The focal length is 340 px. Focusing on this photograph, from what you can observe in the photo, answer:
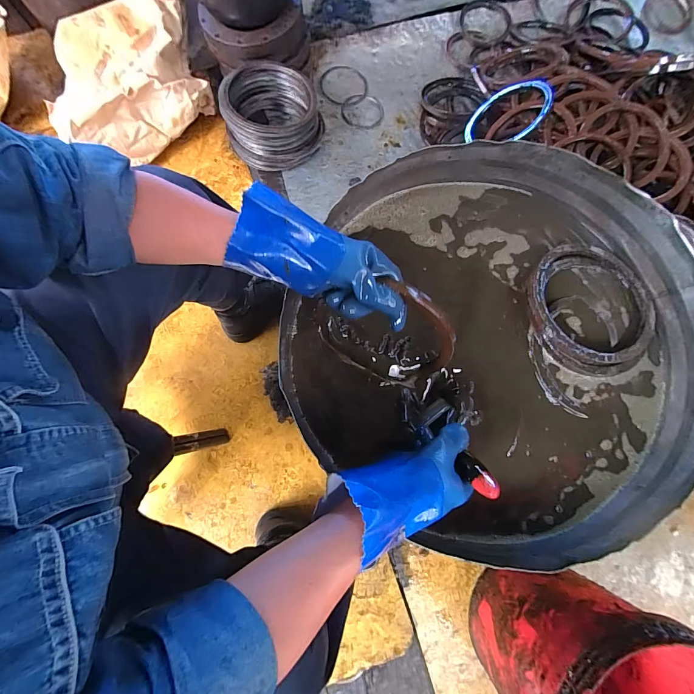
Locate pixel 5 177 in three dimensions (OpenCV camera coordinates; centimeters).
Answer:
(-22.9, -11.3, 22.6)

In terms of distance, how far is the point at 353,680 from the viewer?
2.150 ft

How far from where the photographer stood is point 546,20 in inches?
40.80

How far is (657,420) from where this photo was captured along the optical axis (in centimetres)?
50.1

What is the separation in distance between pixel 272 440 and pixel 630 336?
695mm

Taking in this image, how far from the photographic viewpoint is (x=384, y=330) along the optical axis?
1.642ft

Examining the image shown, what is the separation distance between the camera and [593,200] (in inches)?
20.63

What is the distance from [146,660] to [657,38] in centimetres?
187.7

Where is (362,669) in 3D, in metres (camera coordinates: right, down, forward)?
(0.030, 0.623, 0.653)

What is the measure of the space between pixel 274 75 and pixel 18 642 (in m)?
1.035

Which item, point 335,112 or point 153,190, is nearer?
point 153,190

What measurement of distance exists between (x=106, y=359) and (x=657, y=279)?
31.58 inches

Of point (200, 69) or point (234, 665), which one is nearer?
point (234, 665)

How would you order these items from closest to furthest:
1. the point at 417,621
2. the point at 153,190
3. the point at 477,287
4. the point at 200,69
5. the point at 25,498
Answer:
1. the point at 25,498
2. the point at 153,190
3. the point at 477,287
4. the point at 417,621
5. the point at 200,69

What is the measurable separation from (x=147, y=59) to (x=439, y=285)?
0.854 meters

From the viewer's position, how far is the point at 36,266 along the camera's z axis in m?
0.263

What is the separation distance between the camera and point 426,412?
1.619 feet

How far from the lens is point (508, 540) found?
45.2 centimetres

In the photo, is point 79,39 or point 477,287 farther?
point 79,39

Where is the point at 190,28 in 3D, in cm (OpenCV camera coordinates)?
(-44.9, -91.3, 97.0)

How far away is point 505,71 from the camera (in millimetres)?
964

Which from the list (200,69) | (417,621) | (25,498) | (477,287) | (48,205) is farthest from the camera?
(200,69)

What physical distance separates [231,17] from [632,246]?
0.954 m
